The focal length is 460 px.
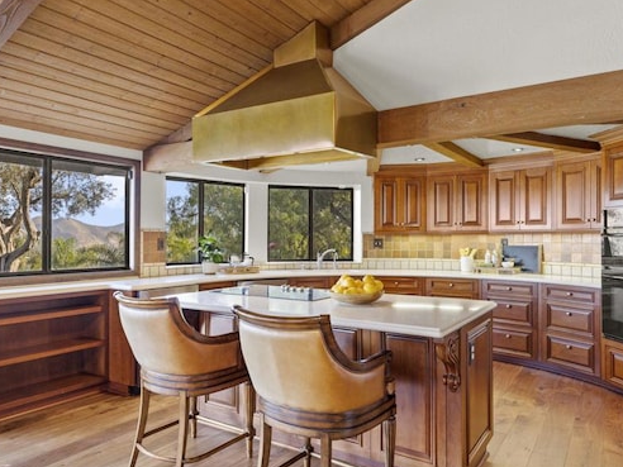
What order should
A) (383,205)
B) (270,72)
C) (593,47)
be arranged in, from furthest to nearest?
1. (383,205)
2. (270,72)
3. (593,47)

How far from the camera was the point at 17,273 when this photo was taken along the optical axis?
3.80 m

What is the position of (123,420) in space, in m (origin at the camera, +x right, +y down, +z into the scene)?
(-1.35, 1.35, 3.35)

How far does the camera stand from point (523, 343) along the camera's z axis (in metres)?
4.57

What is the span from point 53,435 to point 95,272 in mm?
1575

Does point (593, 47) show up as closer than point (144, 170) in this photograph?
Yes

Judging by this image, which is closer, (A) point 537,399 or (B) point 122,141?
(A) point 537,399

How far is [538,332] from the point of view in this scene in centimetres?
445

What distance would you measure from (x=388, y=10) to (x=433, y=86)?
22.9 inches

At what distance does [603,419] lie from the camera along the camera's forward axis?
322 cm

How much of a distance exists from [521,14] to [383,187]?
323cm

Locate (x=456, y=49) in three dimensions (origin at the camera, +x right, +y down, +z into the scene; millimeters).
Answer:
(933, -1178, 2924)

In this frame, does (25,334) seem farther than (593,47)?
Yes

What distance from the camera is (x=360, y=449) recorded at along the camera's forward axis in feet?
8.37

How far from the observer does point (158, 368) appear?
2.42 meters

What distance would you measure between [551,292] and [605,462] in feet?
6.66

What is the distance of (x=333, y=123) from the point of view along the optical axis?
2589 millimetres

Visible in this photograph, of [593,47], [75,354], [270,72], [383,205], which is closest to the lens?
[593,47]

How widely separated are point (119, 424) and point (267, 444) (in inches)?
66.2

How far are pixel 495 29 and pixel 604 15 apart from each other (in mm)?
574

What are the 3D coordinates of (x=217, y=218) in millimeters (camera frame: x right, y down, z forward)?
(-1096, -177, 5424)

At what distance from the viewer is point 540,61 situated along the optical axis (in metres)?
2.71

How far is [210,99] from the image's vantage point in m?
3.95
